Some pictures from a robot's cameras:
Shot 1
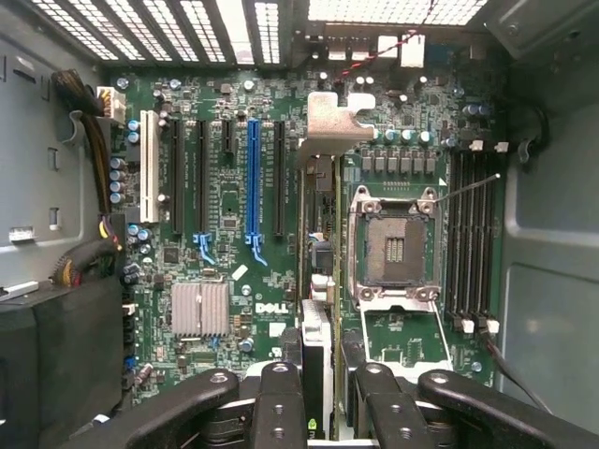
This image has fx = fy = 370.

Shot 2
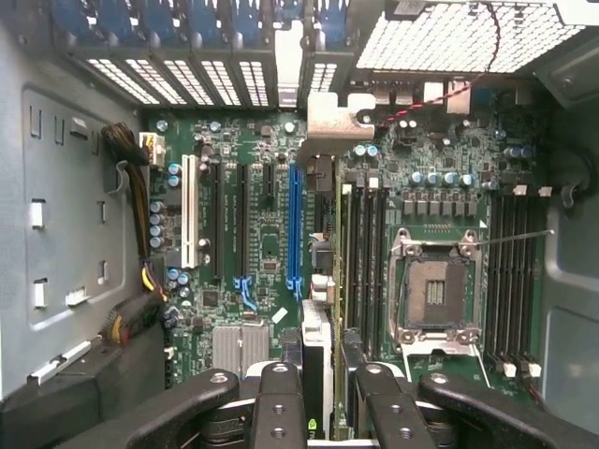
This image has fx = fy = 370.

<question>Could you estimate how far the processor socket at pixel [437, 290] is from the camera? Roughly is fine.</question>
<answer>About 30 centimetres</answer>
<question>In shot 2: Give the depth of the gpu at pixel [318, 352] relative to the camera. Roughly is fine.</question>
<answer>About 13 centimetres</answer>
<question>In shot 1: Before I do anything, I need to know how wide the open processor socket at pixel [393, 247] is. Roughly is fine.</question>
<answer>About 8 centimetres</answer>
